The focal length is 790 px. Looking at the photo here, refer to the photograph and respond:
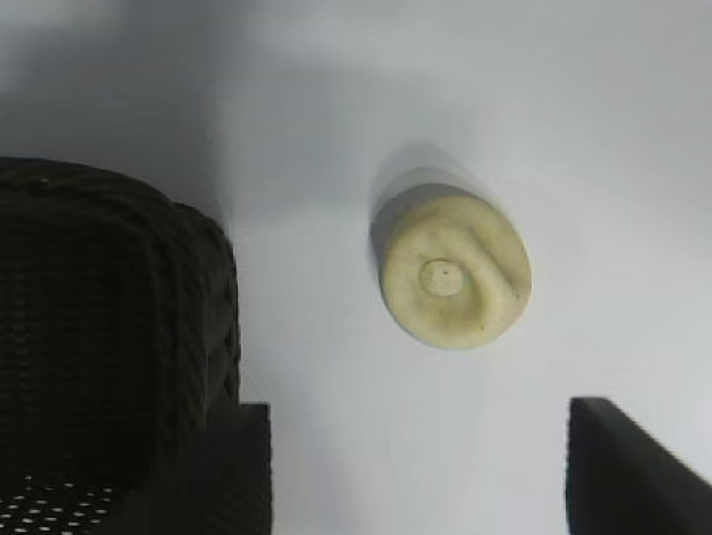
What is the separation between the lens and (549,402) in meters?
0.32

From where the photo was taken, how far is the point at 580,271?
1.033 ft

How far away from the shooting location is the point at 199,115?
34.0 centimetres

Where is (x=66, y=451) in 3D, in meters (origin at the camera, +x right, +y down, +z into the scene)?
(-0.126, 0.080, 0.359)

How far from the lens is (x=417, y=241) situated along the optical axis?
0.29 m

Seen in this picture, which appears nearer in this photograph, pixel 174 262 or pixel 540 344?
pixel 174 262

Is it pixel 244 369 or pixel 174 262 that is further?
pixel 244 369

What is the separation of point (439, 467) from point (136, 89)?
204 mm

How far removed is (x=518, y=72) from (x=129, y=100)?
16.3 cm

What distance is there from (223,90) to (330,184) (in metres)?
0.06

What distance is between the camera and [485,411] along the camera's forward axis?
1.076 ft

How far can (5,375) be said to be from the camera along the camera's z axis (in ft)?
1.19

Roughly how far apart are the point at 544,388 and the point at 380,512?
8.8cm

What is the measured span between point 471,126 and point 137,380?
0.18 m

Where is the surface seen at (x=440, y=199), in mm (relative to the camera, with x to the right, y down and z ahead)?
(33, -26, 305)

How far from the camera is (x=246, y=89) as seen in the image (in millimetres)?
335

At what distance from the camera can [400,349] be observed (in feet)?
1.09

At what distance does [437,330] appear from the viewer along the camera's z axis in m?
0.30

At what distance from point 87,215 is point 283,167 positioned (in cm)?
10.4

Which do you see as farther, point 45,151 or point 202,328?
point 45,151

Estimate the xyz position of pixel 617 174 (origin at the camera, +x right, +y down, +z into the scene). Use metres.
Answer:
(0.103, -0.037, 0.309)
